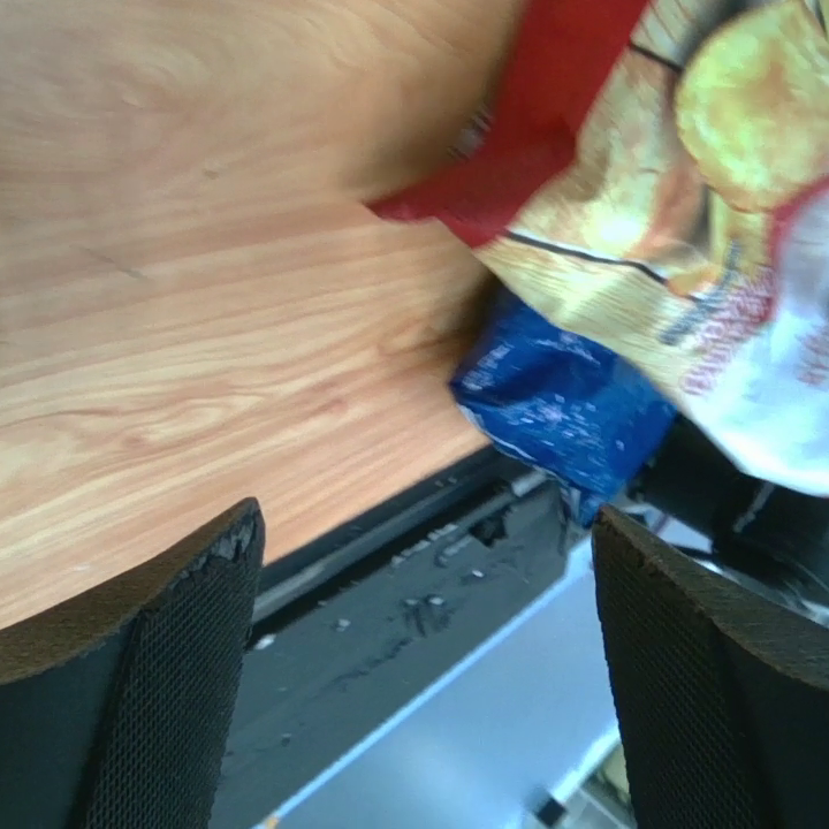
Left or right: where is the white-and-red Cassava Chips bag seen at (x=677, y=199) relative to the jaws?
From what I can see, right.
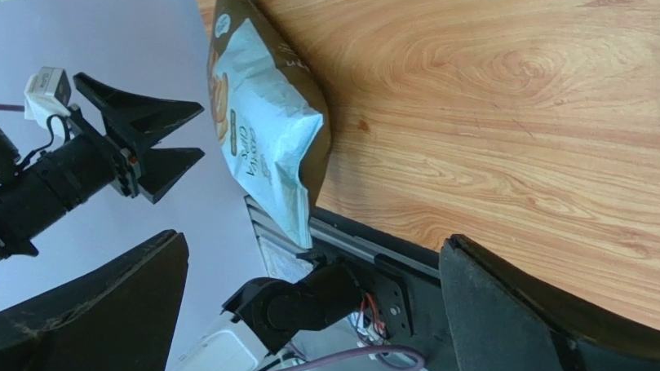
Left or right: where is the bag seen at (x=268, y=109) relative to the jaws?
From what I can see, left.
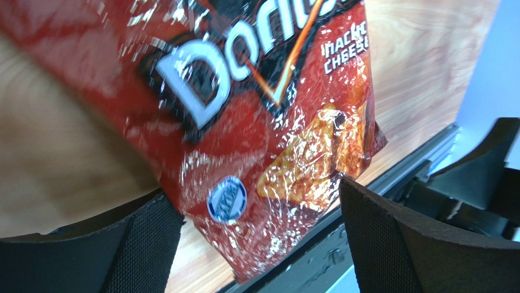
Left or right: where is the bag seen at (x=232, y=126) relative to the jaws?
From what I can see, left.
